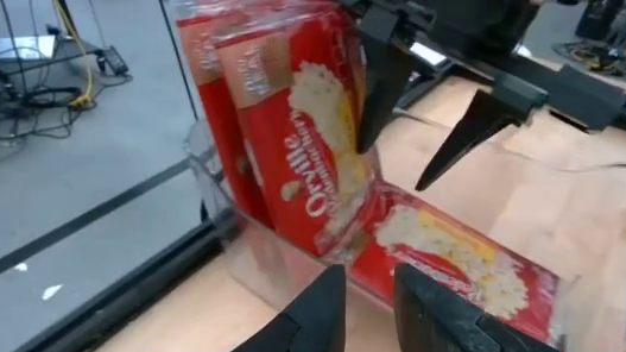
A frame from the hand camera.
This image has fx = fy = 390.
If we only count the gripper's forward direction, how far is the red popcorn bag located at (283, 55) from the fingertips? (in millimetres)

118 millimetres in the pointing direction.

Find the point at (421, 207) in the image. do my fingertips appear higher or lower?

In the image, the fingertips appear lower than the point at (421, 207).

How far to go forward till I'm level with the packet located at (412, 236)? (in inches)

Estimated 6.5 inches.

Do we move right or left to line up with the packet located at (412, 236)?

The answer is right.

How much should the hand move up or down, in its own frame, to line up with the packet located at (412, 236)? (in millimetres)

Shift 53 millimetres down.

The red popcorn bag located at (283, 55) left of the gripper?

yes

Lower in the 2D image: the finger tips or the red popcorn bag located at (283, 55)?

In the 2D image, the finger tips appear lower than the red popcorn bag located at (283, 55).

